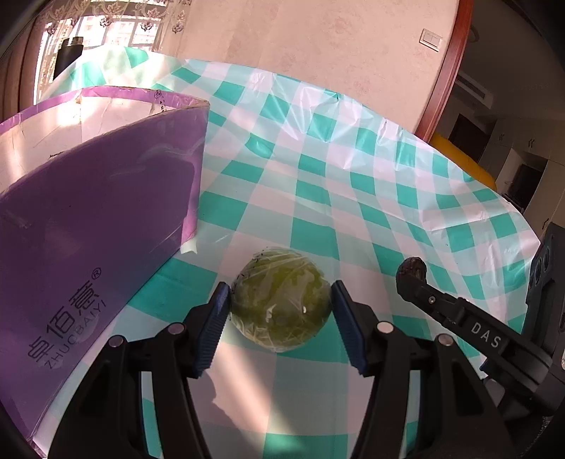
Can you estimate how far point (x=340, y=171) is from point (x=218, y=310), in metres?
0.417 m
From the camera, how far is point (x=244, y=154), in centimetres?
37.5 cm
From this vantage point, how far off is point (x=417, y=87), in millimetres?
587 mm
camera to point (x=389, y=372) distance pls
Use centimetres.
5.0 cm
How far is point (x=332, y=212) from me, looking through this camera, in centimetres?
30.9 cm
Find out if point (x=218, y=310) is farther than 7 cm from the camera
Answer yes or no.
Yes
